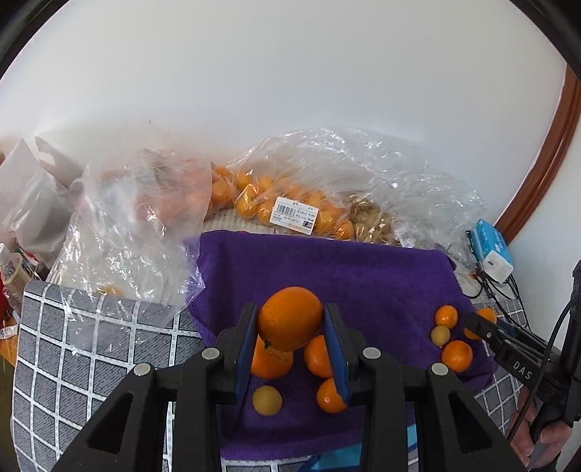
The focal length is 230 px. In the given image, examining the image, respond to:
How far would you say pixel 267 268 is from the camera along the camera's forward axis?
0.796 feet

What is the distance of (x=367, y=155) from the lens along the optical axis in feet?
0.934

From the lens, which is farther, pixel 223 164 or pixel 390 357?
pixel 223 164

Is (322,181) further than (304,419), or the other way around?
(322,181)

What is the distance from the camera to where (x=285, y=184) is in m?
0.310

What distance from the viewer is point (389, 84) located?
0.912 feet

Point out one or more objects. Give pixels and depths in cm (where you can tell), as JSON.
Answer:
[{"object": "counter", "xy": [87, 354]}, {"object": "purple towel", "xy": [331, 268], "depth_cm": 26.8}]

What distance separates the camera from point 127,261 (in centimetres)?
19.0

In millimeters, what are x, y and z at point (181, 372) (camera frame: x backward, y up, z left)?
(-61, -44, 36)

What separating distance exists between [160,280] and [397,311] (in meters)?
0.266

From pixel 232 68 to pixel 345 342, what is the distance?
13.51 inches

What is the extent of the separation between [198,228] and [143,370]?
17.6cm

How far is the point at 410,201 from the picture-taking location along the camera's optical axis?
0.338 m

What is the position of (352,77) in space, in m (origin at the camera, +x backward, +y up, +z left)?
(-0.274, 0.234, -0.090)

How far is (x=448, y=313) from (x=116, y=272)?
1.262ft

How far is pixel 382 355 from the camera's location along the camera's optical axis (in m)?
0.071

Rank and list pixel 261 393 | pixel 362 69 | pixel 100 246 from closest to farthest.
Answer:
pixel 261 393 < pixel 100 246 < pixel 362 69

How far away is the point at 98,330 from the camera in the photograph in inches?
5.90
